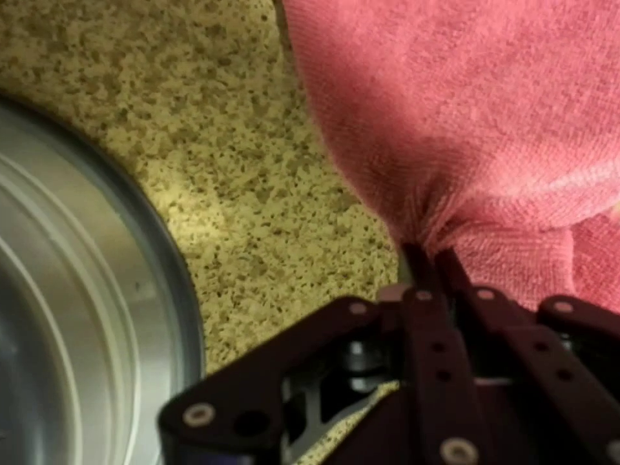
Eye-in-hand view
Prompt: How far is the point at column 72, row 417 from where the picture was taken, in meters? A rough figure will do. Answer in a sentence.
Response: In camera coordinates, the point at column 72, row 417 has a depth of 0.17 m.

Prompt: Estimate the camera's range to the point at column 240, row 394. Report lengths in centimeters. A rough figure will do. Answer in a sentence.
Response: From where the picture was taken, the point at column 240, row 394 is about 9 cm away.

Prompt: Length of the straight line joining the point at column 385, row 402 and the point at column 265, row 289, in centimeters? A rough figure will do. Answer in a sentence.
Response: Measured point to point, the point at column 385, row 402 and the point at column 265, row 289 are 14 cm apart.

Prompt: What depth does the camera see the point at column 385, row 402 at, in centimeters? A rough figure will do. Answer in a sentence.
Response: The range from the camera to the point at column 385, row 402 is 9 cm.

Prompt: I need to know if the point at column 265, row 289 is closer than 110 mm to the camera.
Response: No

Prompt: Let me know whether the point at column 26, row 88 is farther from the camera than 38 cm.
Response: No

